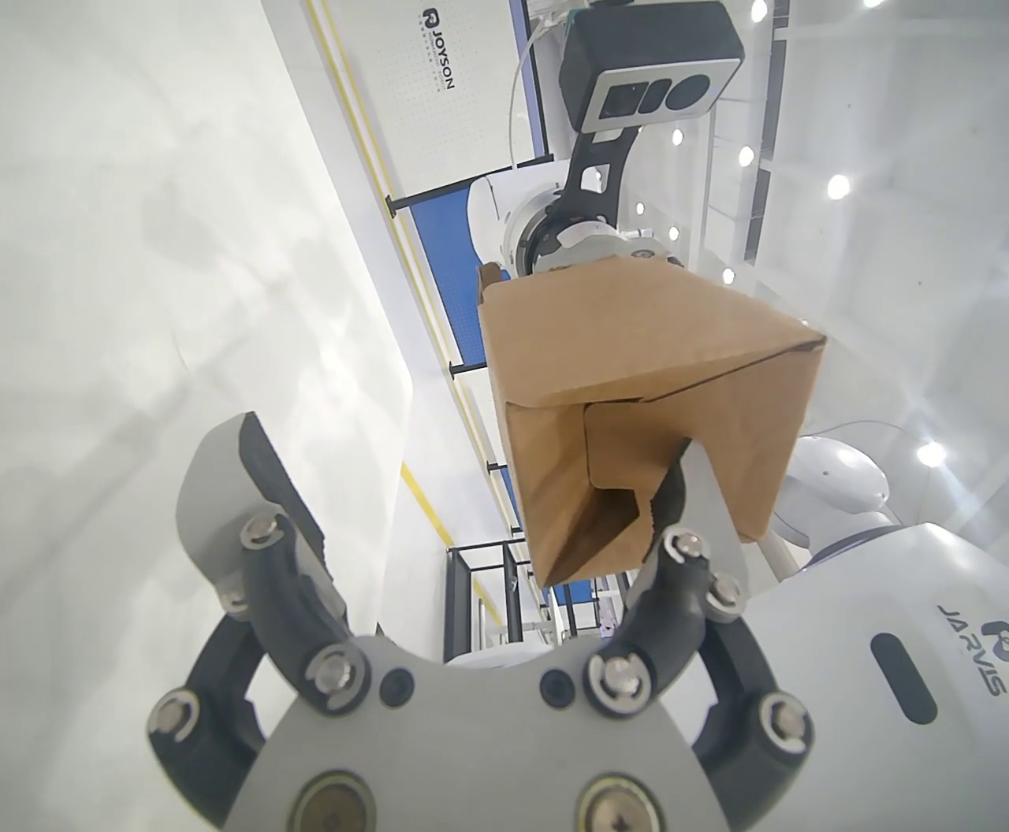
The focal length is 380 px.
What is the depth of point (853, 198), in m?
3.01
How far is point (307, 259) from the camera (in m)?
0.36
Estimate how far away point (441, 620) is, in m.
2.21
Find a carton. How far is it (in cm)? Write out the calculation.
Position in the image: (645, 364)
Opposite edges: (503, 438), (817, 371)
Span in the image = √((817 - 503)² + (438 - 371)²) = 321 px
True span ≈ 7.9 cm
Depth = focal length × true span / span in the image = 380 × 7.9 / 321 = 9.4 cm
